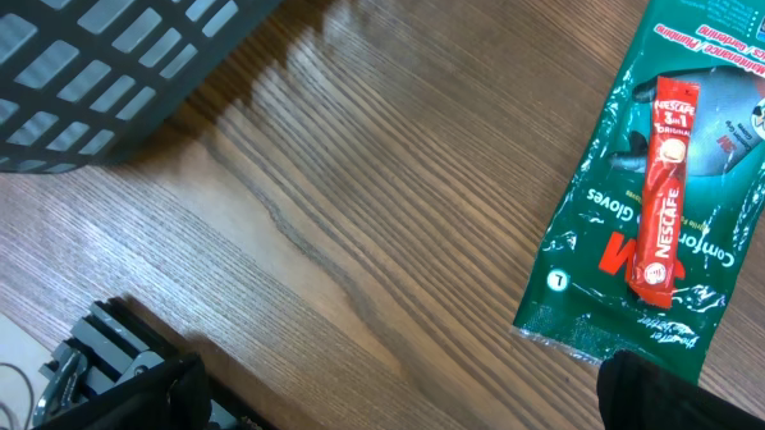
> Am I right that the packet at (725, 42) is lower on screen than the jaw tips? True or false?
False.
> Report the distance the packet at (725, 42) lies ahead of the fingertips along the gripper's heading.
24.5cm.
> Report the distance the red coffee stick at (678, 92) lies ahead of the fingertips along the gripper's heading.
22.8cm.
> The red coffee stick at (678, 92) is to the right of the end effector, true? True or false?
True.
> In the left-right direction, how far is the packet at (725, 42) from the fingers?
Right by 22.1cm.
